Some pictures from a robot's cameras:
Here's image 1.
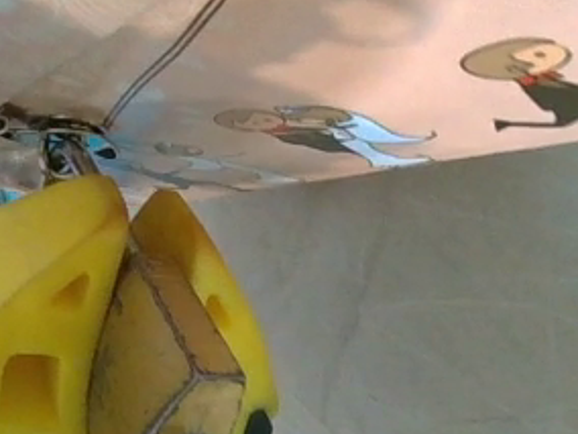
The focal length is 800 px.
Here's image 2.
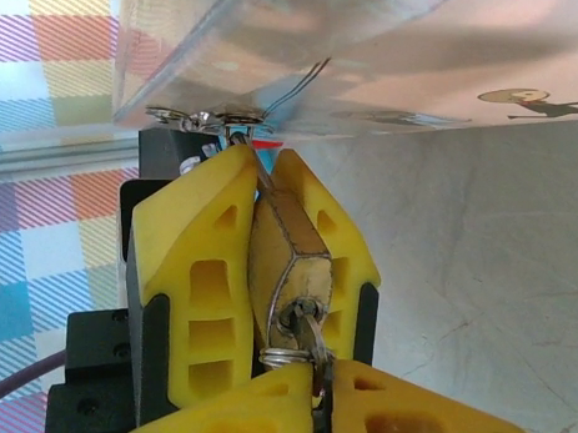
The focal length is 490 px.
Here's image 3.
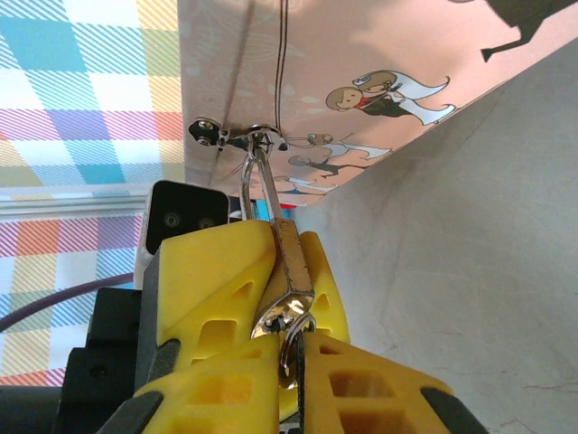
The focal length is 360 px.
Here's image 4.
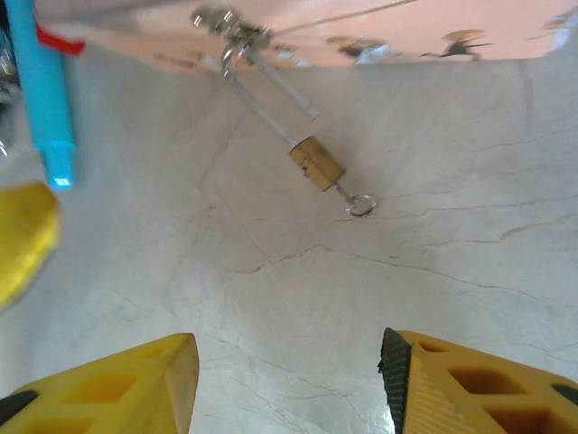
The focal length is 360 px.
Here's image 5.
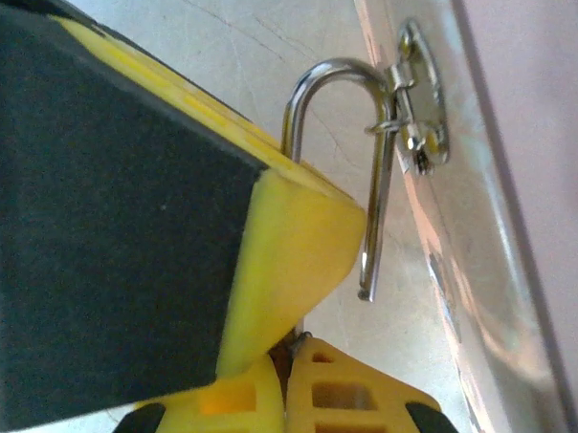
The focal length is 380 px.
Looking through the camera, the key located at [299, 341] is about 87 millimeters away.
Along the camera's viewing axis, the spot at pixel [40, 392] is 48 millimeters out.
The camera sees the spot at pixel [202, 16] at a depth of 145 millimeters.
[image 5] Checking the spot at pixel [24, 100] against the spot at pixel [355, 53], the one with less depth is the spot at pixel [24, 100].
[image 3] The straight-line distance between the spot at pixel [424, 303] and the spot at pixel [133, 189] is 848 millimeters.
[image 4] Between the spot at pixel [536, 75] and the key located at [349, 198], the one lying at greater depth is the key located at [349, 198].
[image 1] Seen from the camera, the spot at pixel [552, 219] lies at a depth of 183 millimeters.
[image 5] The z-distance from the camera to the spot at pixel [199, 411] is 63 millimeters.
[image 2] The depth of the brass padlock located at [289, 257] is 93 millimeters.
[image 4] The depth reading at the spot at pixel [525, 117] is 151 millimeters.
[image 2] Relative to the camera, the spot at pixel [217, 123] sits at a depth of 143 millimeters.
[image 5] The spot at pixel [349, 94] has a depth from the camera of 135 millimeters.
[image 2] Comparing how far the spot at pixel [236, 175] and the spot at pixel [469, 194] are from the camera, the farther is the spot at pixel [469, 194].
